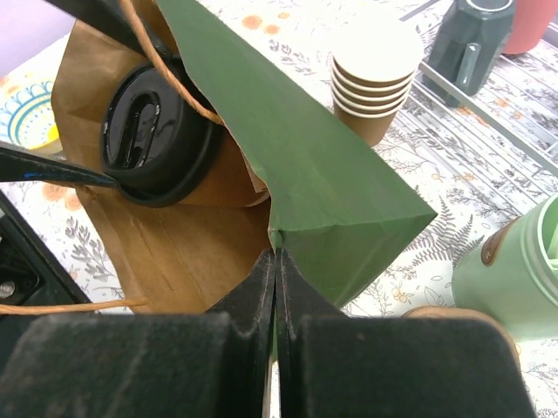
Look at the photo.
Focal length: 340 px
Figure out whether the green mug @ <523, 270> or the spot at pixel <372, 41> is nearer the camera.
The green mug @ <523, 270>.
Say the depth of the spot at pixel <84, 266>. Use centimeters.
42.1 cm.
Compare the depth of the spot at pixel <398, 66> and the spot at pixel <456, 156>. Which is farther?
The spot at pixel <456, 156>.
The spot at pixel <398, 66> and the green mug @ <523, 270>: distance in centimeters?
21.0 cm.
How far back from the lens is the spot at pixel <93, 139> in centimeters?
22.3 cm.
